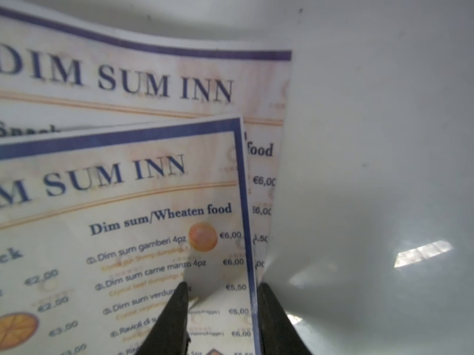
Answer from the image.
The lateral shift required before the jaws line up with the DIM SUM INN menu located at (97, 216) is 52mm to the left.
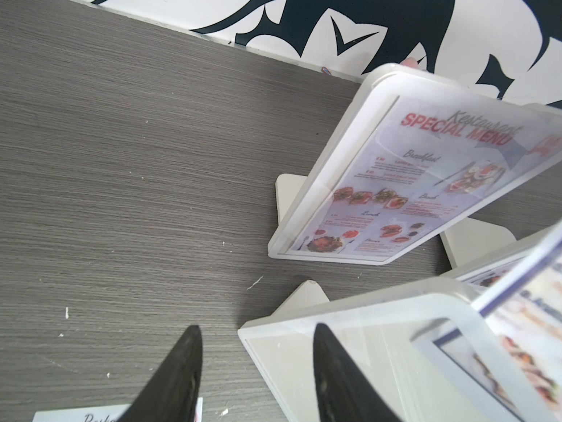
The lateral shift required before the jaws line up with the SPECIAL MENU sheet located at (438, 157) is 130mm to the right.
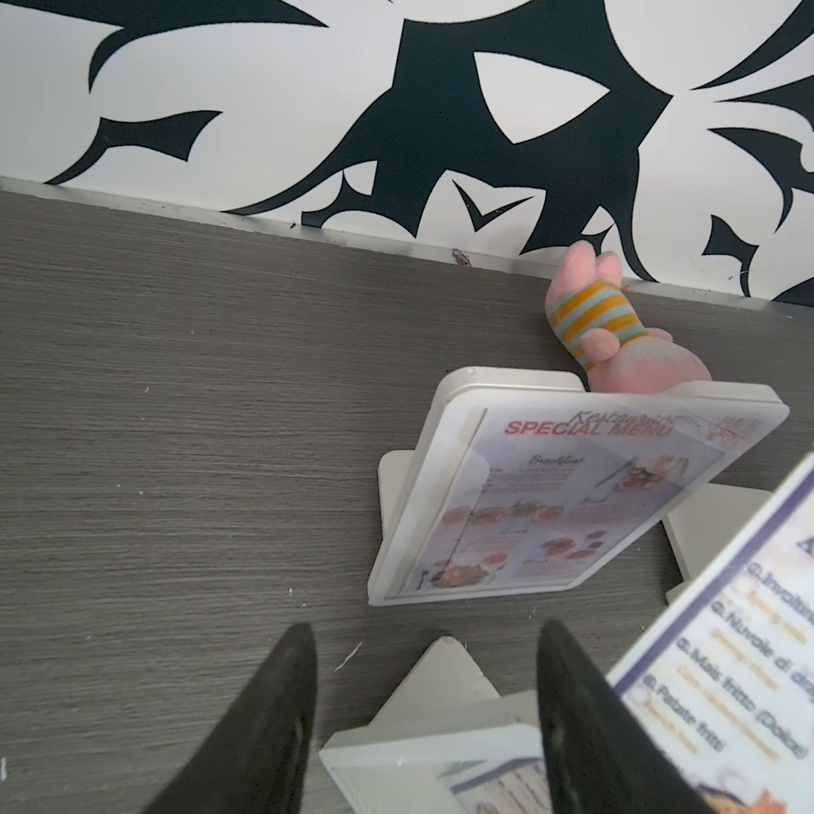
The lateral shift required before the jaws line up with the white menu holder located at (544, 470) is 60mm to the right.
